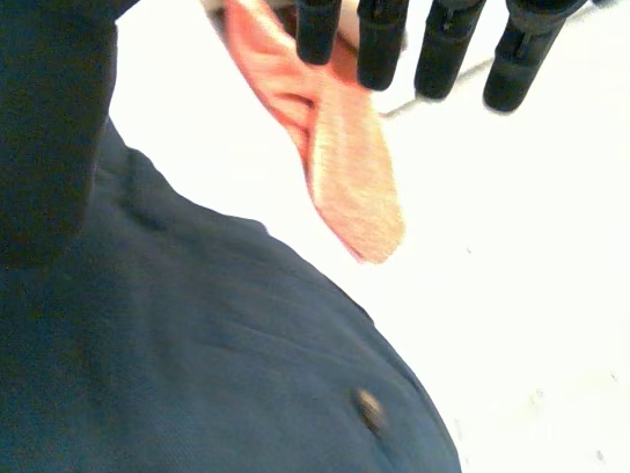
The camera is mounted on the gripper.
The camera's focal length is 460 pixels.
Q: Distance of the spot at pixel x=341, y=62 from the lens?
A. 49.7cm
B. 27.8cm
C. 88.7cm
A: A.
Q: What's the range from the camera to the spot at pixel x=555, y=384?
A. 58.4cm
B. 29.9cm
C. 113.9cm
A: A.
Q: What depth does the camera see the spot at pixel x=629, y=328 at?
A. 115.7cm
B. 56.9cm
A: B.
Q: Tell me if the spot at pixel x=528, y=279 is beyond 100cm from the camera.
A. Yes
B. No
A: B.
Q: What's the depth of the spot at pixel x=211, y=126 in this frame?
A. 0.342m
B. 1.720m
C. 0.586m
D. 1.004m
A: A.
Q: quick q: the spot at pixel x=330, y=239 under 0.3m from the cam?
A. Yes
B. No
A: B.
